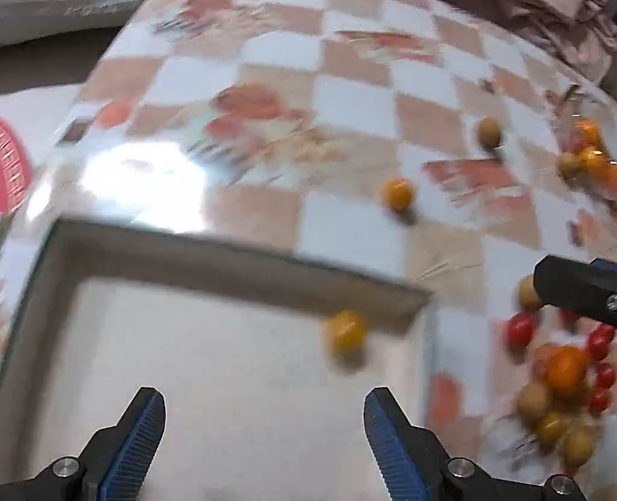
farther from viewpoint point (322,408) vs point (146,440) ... Point (322,408).
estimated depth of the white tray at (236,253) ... 183mm.
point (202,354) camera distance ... 181mm.
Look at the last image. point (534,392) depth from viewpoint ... 191mm.
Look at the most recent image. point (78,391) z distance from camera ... 159mm.
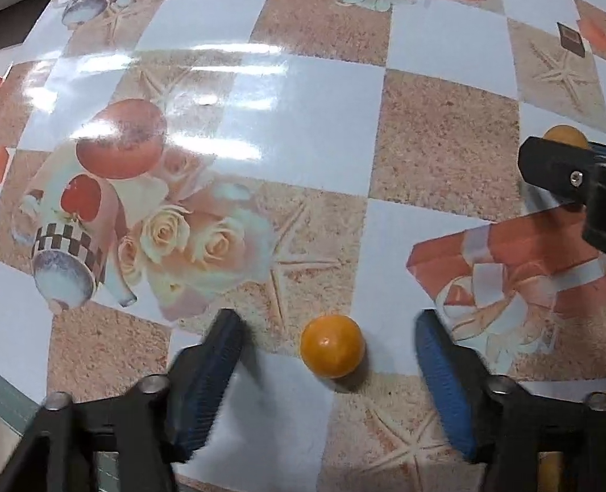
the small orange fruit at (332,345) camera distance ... 107mm.
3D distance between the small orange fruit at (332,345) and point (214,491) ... 86mm.
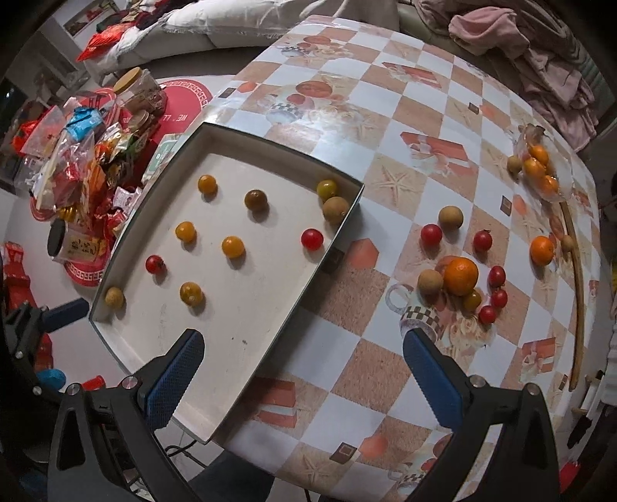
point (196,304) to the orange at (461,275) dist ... 251mm.
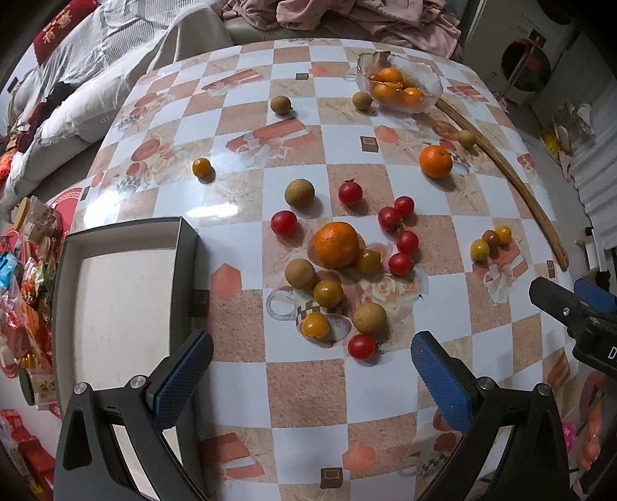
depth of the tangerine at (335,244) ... 180mm.
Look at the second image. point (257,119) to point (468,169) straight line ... 90mm.
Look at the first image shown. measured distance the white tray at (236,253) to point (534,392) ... 199mm.
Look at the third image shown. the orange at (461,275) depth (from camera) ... 181mm.
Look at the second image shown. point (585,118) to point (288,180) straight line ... 157mm.
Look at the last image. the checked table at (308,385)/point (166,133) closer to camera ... The checked table at (308,385).
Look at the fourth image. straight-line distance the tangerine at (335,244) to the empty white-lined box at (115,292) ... 237mm.
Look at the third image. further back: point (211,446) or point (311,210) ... Point (211,446).
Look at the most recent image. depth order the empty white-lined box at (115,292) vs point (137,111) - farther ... Point (137,111).
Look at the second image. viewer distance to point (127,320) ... 130mm.
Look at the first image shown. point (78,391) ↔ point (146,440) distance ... 104mm.
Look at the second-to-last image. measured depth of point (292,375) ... 210mm.
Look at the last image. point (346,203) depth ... 213mm.
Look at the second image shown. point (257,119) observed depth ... 139mm.
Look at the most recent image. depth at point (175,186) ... 232mm.
